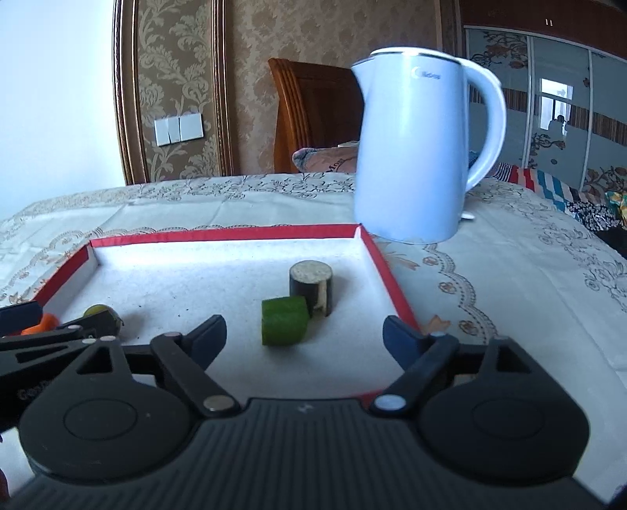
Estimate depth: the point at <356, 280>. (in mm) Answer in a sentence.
The estimated depth of the point at <356, 280> from the camera is 270mm.
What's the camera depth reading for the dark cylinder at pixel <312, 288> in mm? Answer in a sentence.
The dark cylinder at pixel <312, 288> has a depth from the camera of 212mm.
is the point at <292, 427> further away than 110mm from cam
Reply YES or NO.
NO.
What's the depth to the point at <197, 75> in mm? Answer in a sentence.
The camera sees the point at <197, 75> at a depth of 863mm.
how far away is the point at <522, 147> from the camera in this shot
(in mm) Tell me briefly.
The point at <522, 147> appears at a camera distance of 2503mm.
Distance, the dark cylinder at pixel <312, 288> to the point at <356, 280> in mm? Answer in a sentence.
The vector from the dark cylinder at pixel <312, 288> to the point at <356, 280> has a length of 72mm.
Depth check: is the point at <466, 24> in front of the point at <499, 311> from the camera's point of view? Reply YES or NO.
NO.
